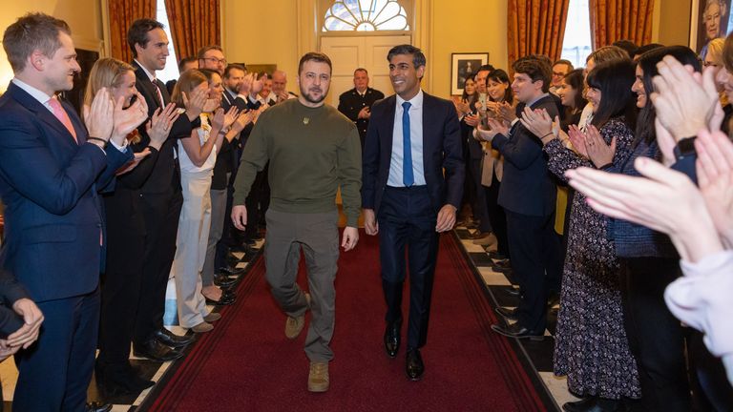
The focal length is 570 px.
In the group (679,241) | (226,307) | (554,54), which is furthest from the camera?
(554,54)

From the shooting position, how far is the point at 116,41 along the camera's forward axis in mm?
9125

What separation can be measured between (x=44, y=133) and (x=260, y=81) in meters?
4.46

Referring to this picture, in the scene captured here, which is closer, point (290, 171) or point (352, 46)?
point (290, 171)

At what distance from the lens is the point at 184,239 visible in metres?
3.67

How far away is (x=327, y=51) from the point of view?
938 centimetres

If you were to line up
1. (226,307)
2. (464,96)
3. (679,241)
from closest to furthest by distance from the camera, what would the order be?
(679,241)
(226,307)
(464,96)

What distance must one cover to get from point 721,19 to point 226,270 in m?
6.11

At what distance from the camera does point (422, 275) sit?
332 cm

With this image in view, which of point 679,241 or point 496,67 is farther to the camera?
point 496,67

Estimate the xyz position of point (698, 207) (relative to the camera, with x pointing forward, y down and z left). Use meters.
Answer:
(0.98, 0.00, -0.58)

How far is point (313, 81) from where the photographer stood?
306 centimetres

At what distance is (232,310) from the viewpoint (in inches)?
167

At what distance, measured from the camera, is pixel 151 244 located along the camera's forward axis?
3.22 meters

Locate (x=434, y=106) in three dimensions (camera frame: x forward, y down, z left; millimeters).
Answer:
(3266, -576, -394)

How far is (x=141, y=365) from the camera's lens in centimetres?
327

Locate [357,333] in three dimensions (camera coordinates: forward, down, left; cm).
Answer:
(386, 87, 6)

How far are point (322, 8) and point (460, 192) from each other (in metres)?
6.95

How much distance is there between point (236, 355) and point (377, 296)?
146 cm

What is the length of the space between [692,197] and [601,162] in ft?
5.00

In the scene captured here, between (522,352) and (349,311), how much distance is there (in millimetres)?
1349

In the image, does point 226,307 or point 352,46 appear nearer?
point 226,307

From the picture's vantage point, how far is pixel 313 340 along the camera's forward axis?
123 inches
